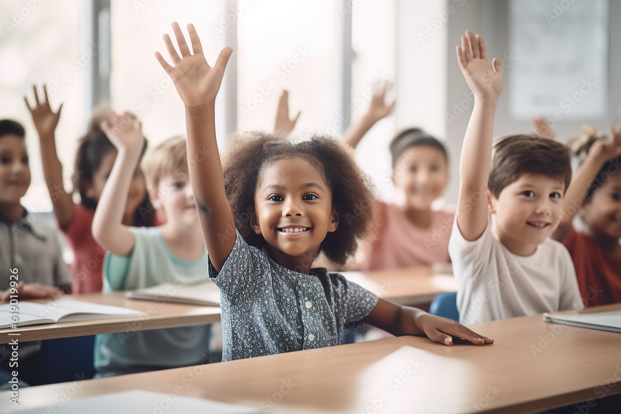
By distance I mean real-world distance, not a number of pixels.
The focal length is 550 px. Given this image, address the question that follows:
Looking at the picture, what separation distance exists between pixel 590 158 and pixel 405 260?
1.21m

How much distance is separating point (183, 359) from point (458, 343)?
1.19 meters

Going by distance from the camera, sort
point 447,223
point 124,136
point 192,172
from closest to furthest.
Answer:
point 192,172 → point 124,136 → point 447,223

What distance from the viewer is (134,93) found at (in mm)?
3369

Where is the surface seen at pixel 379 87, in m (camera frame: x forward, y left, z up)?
(2.48, -0.31, 0.54)

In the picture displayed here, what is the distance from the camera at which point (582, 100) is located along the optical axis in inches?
165

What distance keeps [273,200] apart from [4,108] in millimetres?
2419

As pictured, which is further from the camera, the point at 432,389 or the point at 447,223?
the point at 447,223

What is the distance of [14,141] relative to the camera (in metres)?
2.16

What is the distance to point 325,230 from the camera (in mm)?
1226

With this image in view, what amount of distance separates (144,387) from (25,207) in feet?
5.59

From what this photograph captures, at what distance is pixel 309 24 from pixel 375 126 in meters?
0.95

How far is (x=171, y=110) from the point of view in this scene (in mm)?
3514

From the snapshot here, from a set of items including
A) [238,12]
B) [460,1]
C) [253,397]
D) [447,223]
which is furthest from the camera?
[460,1]

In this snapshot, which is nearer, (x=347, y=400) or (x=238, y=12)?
(x=347, y=400)

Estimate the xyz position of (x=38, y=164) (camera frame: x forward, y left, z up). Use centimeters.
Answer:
(299, 148, 23)

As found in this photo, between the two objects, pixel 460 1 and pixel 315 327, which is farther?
pixel 460 1

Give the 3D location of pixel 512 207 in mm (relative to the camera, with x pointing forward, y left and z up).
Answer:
(1532, -563, 0)

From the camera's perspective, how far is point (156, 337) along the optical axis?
2.00 m

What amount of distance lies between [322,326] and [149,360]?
0.98 metres

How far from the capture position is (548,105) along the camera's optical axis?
170 inches

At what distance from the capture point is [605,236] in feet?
7.17

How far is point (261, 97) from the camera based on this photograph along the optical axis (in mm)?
3844
